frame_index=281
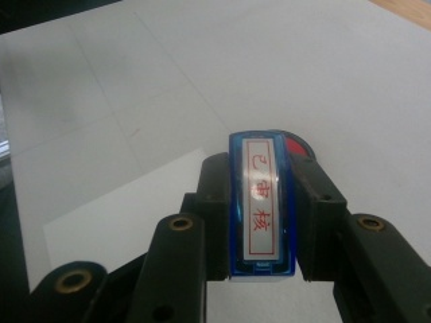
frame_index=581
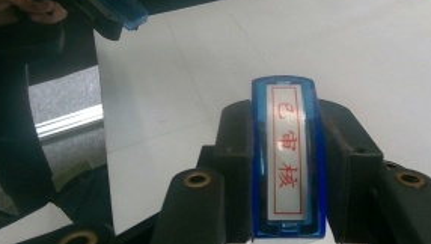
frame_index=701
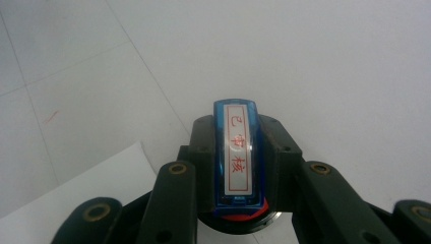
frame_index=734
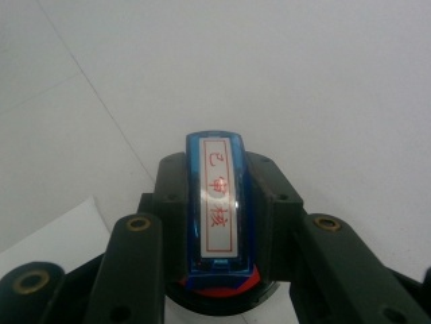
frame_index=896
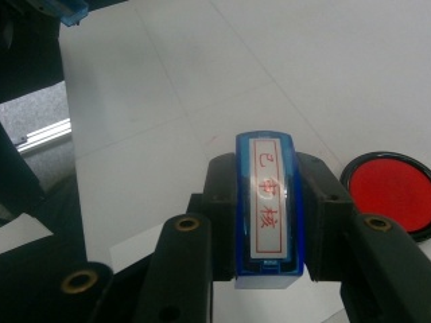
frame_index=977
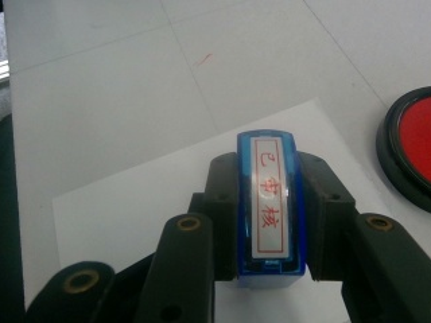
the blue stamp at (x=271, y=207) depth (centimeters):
8.5
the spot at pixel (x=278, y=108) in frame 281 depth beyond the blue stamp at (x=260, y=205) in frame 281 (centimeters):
21.3
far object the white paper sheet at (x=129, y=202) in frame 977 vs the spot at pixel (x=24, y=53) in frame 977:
spot at pixel (x=24, y=53) in frame 977
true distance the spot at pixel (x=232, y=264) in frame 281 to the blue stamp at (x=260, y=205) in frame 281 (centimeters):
1.9
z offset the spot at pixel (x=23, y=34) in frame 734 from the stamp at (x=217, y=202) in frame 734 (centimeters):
13.5
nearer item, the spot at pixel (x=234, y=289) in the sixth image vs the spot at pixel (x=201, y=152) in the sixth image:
spot at pixel (x=234, y=289) in the sixth image
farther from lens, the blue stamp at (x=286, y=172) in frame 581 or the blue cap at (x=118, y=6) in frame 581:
blue cap
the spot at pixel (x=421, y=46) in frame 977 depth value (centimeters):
17.1
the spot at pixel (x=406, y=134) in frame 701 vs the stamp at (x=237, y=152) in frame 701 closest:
stamp at (x=237, y=152) in frame 701
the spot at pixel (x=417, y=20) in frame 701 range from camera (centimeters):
21.4
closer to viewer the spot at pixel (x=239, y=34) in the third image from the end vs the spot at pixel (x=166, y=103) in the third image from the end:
spot at pixel (x=166, y=103) in the third image from the end
